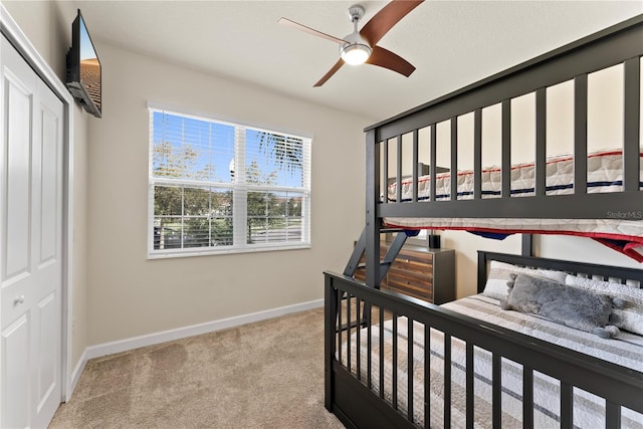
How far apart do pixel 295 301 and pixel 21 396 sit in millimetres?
2411

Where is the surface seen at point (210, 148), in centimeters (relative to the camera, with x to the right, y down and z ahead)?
(-118, -71, 296)

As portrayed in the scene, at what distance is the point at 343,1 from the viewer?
6.37 ft

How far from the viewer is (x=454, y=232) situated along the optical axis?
344 centimetres

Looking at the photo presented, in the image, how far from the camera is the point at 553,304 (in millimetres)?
2031

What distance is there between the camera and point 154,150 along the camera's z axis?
8.77 feet

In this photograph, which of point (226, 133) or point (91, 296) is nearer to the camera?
point (91, 296)

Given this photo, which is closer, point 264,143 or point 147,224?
point 147,224

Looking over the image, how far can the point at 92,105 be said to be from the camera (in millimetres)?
2047

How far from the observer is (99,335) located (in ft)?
7.89

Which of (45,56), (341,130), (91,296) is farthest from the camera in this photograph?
(341,130)

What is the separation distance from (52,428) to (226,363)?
3.39ft

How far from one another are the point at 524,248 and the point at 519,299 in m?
0.79

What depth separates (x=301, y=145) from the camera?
3566 mm

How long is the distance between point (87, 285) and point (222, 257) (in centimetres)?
112

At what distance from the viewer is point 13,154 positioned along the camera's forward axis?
1255 mm

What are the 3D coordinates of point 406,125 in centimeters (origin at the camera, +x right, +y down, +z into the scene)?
(41, -43, 134)

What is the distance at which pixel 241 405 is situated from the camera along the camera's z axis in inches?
70.9

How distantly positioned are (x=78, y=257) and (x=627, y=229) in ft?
10.1

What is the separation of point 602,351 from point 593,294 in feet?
1.57

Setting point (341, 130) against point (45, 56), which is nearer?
point (45, 56)

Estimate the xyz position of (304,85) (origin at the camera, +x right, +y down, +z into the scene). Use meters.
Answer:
(-0.19, -1.46, 3.14)

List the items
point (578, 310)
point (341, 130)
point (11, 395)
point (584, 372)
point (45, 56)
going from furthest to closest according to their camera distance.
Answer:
point (341, 130) > point (578, 310) > point (45, 56) > point (11, 395) > point (584, 372)
